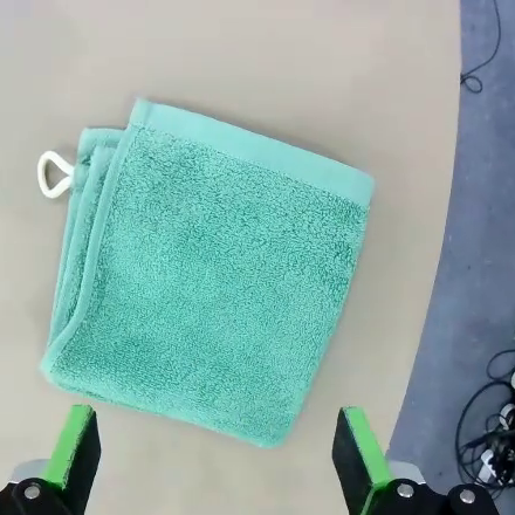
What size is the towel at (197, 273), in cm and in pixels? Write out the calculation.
Physical size ≈ 18.1 cm
Edges: (158, 413), (239, 127)
Apparent size = √((239 - 158)² + (413 - 127)²) = 297 px
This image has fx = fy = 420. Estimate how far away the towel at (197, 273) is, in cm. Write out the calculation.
Depth = focal length · physical size / apparent size = 420 · 18.1 / 297 = 25.6 cm
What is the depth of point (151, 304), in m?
0.247
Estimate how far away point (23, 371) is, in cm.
29.0
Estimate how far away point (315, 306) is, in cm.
24.6
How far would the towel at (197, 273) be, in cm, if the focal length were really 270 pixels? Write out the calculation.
Depth = focal length · physical size / apparent size = 270 · 18.1 / 297 = 16.5 cm
